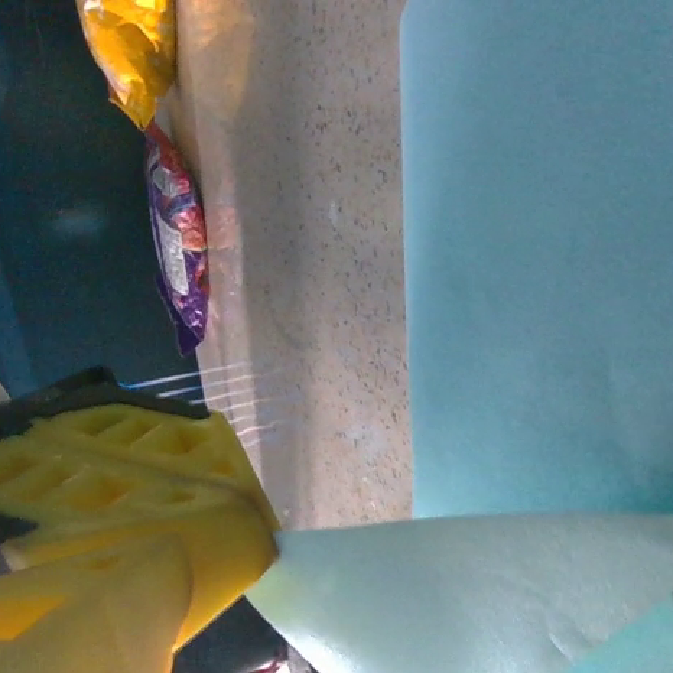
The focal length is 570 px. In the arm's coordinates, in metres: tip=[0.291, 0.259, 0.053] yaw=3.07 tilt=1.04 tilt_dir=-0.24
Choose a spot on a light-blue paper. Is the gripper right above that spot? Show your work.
Light-blue paper: pixel (588, 422)
Spot straight below the gripper: (446, 556)
Offset right in the image ≈ -0.003 m
Offset up in the image ≈ 0.015 m
Image right, in the arm's axes = (cos(yaw), sin(yaw)) = (cos(3.07), sin(3.07)) = (-0.997, 0.072)
Image up, in the arm's axes = (-sin(yaw), cos(yaw)) = (-0.072, -0.997)
Move = offset right * image right + offset up * image up = -0.003 * (-0.997, 0.072) + 0.015 * (-0.072, -0.997) = (0.002, -0.015) m
Goal = tip + move = (0.291, 0.259) + (0.002, -0.015) = (0.293, 0.244) m
Distance to move = sqrt(0.002^2 + (-0.015)^2) = 0.015 m
Lined up (within 0.02 m)? 0.015 < 0.02, so yes
